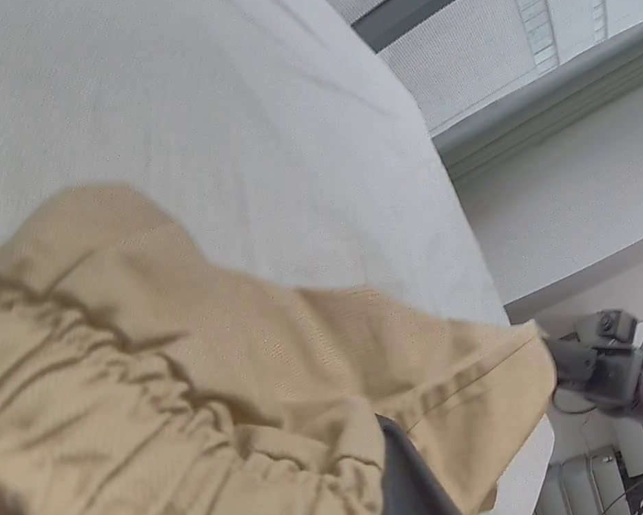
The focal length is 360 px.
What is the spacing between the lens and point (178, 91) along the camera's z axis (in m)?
0.255

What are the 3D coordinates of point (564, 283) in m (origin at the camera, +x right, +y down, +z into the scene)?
(1.379, 0.164, 1.763)

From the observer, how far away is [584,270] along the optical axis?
1646 mm

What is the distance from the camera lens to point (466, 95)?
1.571 m

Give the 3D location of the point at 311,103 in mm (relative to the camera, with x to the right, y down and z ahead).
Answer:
(-16, -208, 456)

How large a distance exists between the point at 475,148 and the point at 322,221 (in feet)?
5.578

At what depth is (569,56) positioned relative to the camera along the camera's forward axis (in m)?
1.385

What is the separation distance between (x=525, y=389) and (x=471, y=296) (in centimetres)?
49.9

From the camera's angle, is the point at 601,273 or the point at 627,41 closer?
the point at 627,41

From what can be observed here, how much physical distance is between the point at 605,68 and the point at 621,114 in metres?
0.362

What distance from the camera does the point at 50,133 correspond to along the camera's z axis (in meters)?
0.161

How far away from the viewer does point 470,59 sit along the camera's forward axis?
1387 mm

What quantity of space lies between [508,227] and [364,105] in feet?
5.104

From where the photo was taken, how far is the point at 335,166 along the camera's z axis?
43.0cm

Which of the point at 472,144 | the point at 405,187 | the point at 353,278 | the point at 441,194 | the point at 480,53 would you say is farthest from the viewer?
the point at 472,144

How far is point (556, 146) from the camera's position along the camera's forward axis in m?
1.745

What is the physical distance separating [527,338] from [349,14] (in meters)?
1.433

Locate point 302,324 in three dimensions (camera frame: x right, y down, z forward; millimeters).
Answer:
(-11, 37, 196)

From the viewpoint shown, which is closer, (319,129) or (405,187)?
(319,129)

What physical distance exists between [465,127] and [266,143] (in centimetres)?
163.9

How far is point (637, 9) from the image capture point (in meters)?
1.127

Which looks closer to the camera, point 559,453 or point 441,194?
point 441,194

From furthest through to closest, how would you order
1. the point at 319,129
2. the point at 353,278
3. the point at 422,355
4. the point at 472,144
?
the point at 472,144 > the point at 319,129 > the point at 353,278 > the point at 422,355
